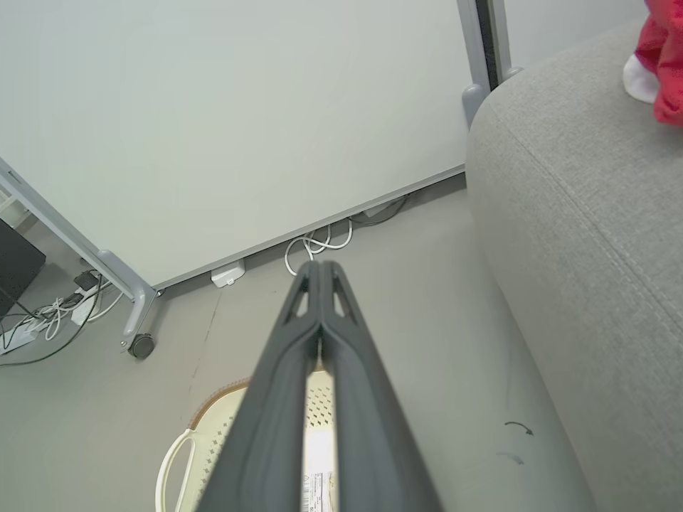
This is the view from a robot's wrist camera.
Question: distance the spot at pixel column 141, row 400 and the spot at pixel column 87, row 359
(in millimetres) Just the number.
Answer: 365

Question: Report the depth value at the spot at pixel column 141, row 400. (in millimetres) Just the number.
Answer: 771

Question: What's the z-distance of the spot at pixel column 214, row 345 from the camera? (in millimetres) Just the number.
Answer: 803

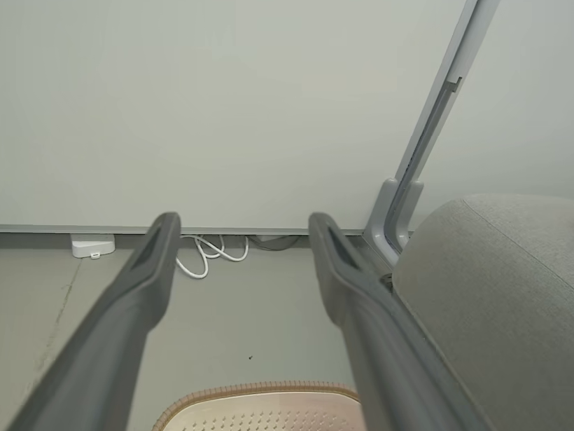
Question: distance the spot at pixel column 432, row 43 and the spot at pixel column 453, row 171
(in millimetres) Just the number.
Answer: 352

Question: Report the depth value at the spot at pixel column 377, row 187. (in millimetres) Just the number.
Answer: 888

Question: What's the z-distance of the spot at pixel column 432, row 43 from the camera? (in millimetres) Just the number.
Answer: 711

